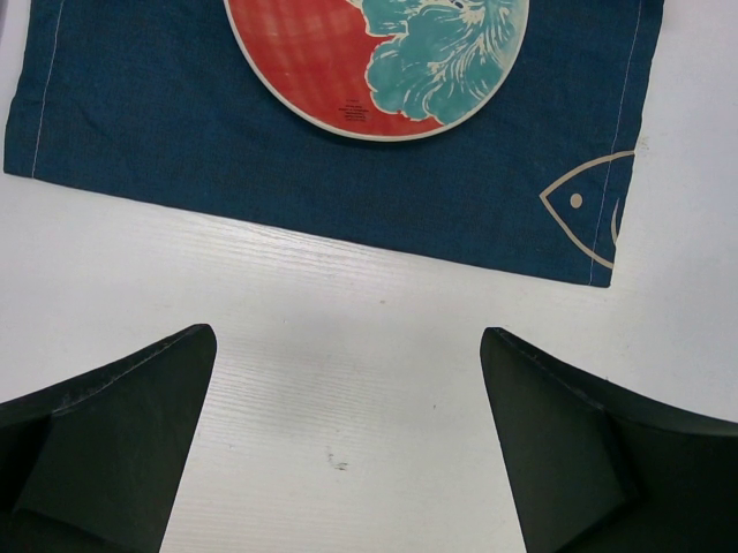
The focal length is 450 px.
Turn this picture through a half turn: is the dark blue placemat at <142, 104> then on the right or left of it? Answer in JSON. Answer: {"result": "right"}
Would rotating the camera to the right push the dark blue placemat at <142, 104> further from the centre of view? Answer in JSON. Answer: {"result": "yes"}
